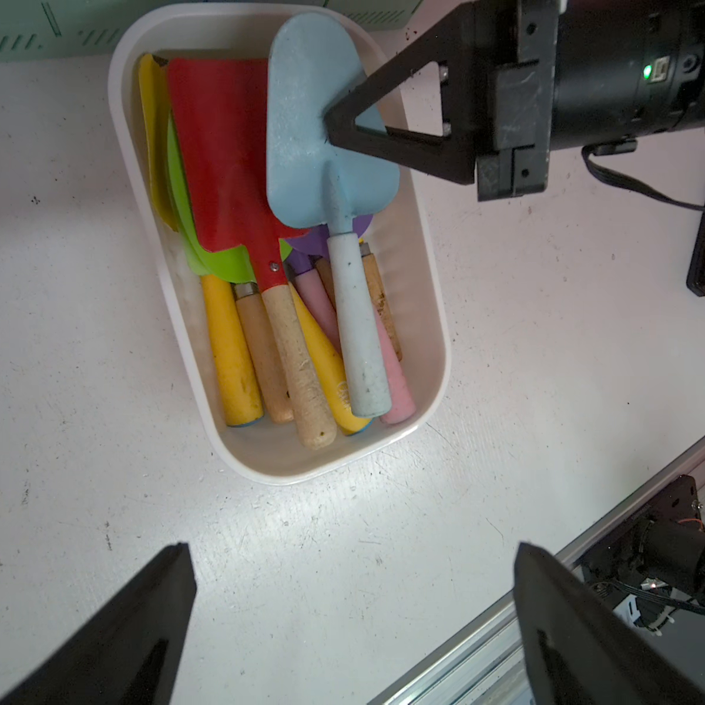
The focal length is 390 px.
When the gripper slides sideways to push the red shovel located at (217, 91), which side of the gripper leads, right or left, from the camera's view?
left
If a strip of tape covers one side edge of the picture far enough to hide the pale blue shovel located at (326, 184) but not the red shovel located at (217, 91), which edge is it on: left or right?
right
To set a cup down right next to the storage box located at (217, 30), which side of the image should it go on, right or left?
left
